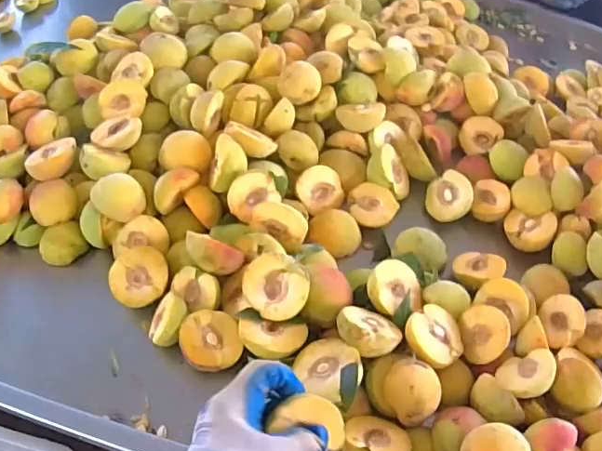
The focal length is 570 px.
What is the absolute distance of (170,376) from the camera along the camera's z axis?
53.0cm

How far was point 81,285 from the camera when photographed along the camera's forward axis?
60.4cm

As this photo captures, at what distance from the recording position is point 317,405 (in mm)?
412

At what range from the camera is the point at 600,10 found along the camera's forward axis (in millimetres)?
1171

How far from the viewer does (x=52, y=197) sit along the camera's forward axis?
62.3 centimetres

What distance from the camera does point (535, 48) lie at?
1058mm
